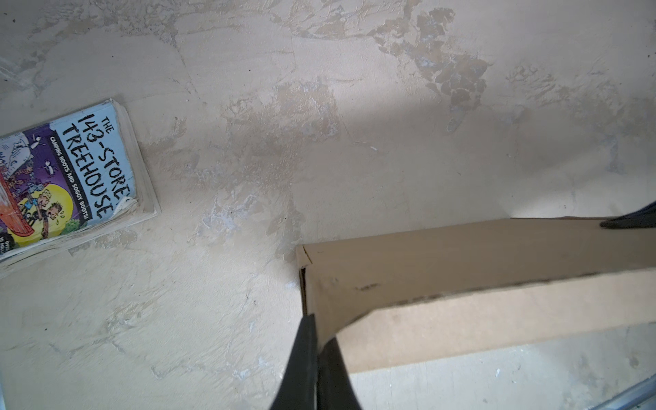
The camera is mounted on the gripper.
The depth at the colourful book at [67, 178] is 23.7 cm.
Subtracting the depth of the point at [224, 348] from that of the point at [539, 71] gives 7.4 cm.
When the point at [567, 214] and the point at [148, 250] are compared by distance to the camera, the closer is the point at [148, 250].
